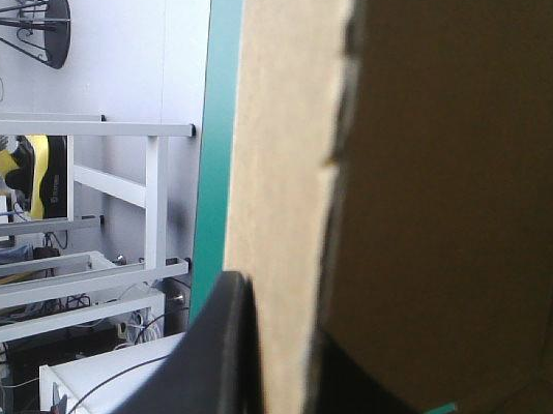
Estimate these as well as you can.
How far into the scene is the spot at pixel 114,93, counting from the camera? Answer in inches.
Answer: 100.5 inches
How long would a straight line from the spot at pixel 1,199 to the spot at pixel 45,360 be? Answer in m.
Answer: 2.041 meters
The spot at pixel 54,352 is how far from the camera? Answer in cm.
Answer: 198.2 centimeters
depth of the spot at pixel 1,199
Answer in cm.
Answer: 357.5 centimeters
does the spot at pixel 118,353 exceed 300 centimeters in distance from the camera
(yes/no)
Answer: no
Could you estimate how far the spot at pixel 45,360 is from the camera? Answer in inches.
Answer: 77.1 inches
